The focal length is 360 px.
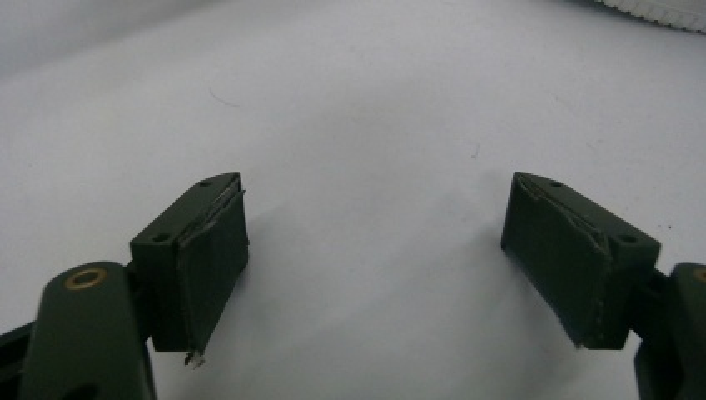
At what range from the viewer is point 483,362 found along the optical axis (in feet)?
0.303

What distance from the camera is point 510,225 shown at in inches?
3.72

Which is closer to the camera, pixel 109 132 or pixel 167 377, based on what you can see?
pixel 167 377

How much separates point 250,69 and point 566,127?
4.66 inches

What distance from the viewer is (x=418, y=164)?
0.120 metres

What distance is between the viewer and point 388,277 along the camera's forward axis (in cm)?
10.3

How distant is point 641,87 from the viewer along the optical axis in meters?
0.134

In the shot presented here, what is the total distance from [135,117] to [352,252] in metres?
0.094

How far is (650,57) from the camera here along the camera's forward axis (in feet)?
0.461

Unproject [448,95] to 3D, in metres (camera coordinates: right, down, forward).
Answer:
(0.035, -0.038, 0.133)

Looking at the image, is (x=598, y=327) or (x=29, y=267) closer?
(x=598, y=327)

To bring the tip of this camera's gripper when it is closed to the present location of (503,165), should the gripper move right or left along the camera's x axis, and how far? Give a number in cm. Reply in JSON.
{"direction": "right", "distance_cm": 4.0}

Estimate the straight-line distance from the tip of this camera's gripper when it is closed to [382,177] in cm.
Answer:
1.5

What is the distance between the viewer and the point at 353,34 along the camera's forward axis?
148 mm

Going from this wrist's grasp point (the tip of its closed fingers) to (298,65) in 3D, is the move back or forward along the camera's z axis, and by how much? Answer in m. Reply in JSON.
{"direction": "forward", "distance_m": 0.027}

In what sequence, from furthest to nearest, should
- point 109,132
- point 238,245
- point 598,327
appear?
1. point 109,132
2. point 238,245
3. point 598,327

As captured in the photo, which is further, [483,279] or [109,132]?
[109,132]

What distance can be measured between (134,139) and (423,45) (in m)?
0.114

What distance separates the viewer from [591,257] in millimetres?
65

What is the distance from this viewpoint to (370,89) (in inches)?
5.30

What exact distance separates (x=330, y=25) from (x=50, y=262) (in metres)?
0.130

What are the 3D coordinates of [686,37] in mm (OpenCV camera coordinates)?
(134, -66, 145)

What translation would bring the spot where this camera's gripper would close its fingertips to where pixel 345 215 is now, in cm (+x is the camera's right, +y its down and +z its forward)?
(-1.2, -0.3, -0.2)

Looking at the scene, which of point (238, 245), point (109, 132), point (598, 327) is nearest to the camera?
point (598, 327)

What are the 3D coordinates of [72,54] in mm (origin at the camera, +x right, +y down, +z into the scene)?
(-114, -59, 146)

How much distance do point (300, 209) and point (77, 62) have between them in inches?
4.50

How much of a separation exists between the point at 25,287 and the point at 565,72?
0.193 meters
